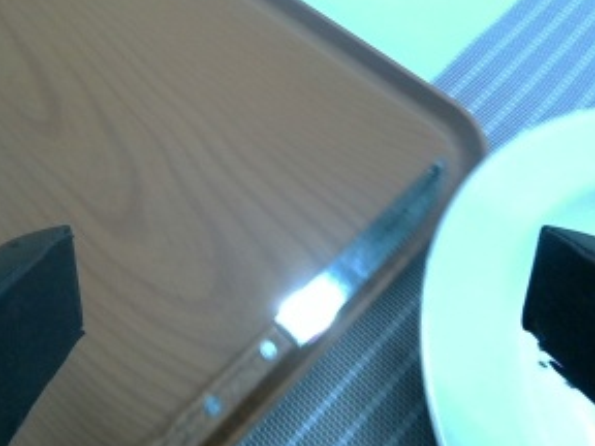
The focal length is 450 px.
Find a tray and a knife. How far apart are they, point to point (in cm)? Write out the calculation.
Tray: at (143, 106), depth: about 22.8 cm
Knife: at (310, 306), depth: about 17.8 cm
Gap across the image: about 12.1 cm
Depth gap = 22.8 - 17.8 = 5.0 cm
Straight-line distance = sqrt(gap across the image^2 + depth gap^2) = sqrt(12.1^2 + 5.0^2) = 13.1 cm
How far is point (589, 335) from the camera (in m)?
0.076
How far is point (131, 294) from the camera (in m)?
0.184
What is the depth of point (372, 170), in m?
0.206
